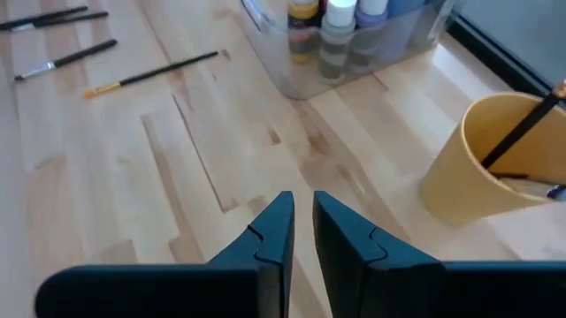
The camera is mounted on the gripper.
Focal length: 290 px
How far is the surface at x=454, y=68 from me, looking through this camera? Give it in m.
0.355 m
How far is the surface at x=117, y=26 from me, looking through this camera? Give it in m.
0.411 m
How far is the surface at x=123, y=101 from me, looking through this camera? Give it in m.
0.349 m
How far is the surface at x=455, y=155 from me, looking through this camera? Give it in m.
0.203 m
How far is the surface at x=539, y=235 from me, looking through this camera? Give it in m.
0.261 m
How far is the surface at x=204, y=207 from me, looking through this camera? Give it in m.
0.284 m
